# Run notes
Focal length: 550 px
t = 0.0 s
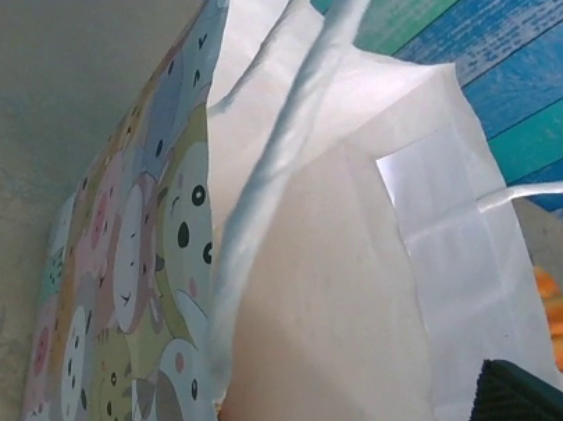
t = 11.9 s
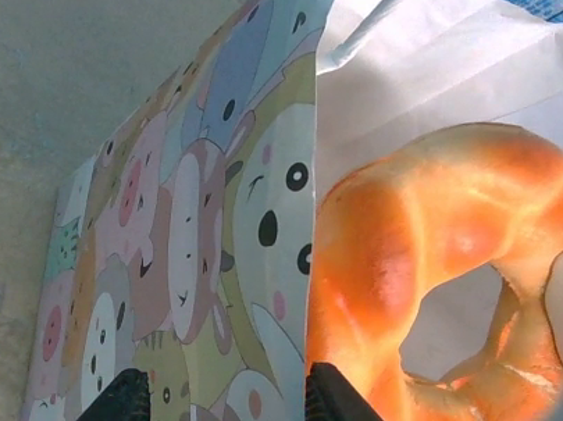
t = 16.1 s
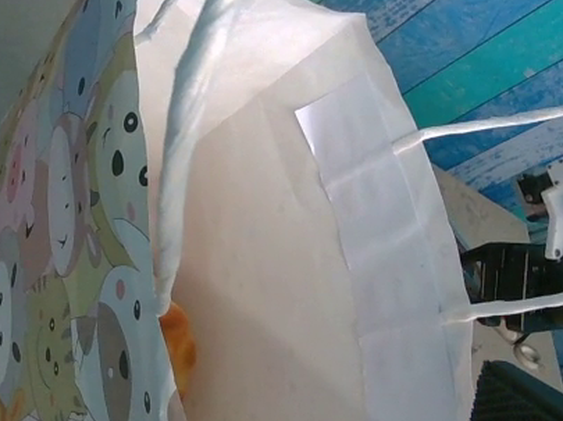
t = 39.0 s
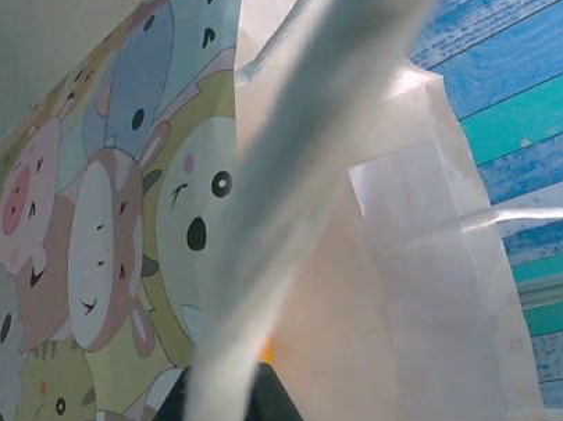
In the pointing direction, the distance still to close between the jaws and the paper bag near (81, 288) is 4.9 cm.
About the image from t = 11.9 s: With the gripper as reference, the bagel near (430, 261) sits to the right.
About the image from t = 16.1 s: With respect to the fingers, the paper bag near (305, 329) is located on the right.
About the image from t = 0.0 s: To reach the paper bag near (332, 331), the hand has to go right.
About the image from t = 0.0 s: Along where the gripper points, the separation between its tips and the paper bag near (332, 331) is 14.6 cm.
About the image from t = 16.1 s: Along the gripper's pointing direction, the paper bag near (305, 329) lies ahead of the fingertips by 13.3 cm.
